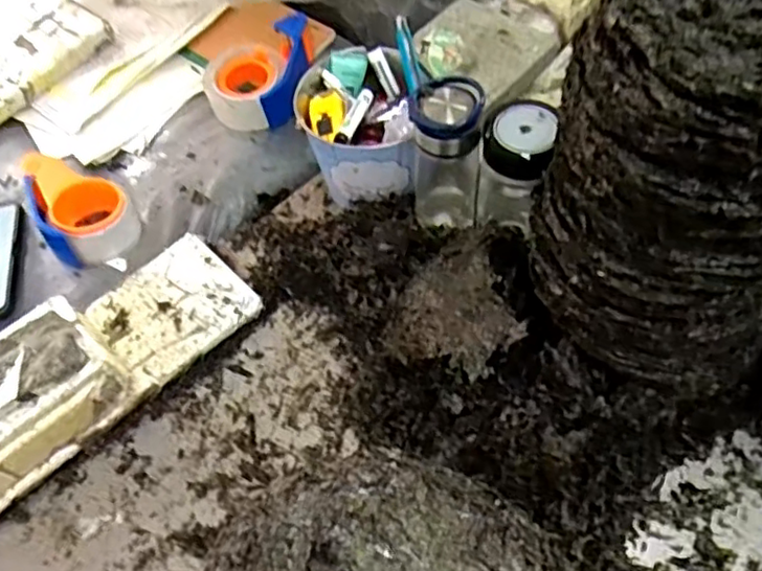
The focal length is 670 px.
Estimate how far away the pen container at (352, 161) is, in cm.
75.5
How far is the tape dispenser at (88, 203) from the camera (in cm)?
78.0
